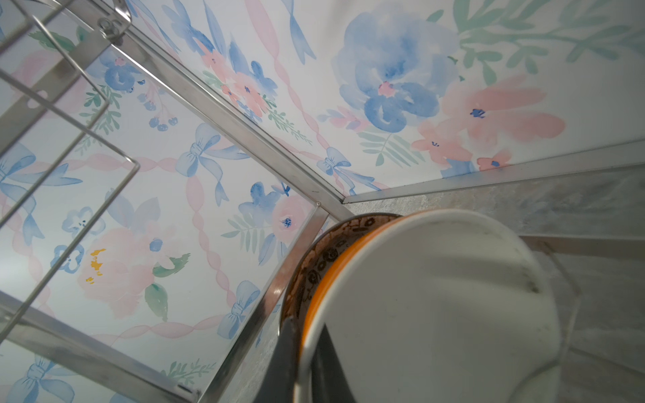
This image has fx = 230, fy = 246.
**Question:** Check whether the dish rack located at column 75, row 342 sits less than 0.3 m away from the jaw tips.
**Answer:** yes

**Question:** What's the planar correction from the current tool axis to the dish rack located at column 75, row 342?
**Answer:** left: 0.133 m, then down: 0.040 m

